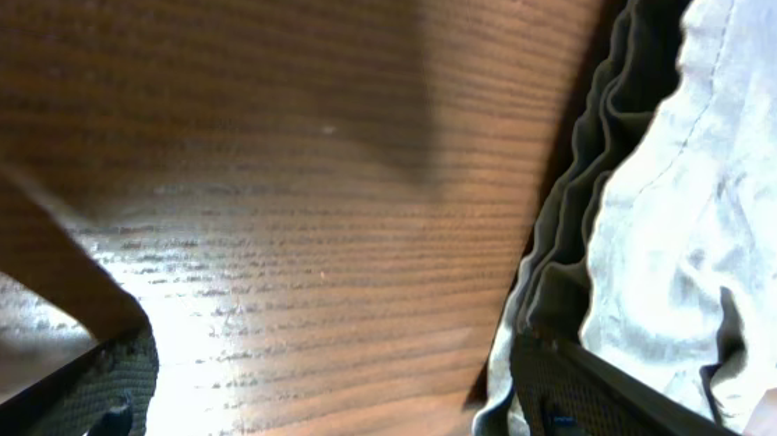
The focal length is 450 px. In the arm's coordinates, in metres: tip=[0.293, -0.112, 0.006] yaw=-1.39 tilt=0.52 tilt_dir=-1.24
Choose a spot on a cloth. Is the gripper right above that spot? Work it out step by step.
Cloth: at (684, 245)
Spot straight below the gripper: (291, 299)
Offset right in the image ≈ 0.142 m
Offset up in the image ≈ -0.012 m (measured in the arm's xy plane; from this camera angle, the point appears above the landing spot)
Image right, in the arm's axes = (cos(yaw), sin(yaw)) = (cos(-1.39), sin(-1.39)) = (0.180, -0.984)
Image up, in the arm's axes = (-sin(yaw), cos(yaw)) = (0.984, 0.180)
Move = offset right * image right + offset up * image up = 0.142 * (0.180, -0.984) + (-0.012) * (0.984, 0.180) = (0.014, -0.142) m
Target = tip + move = (0.293, -0.112) + (0.014, -0.142) = (0.307, -0.254) m
Length of the move = sqrt(0.014^2 + (-0.142)^2) = 0.143 m
Lined up (within 0.02 m)? 0.143 >= 0.02, so no
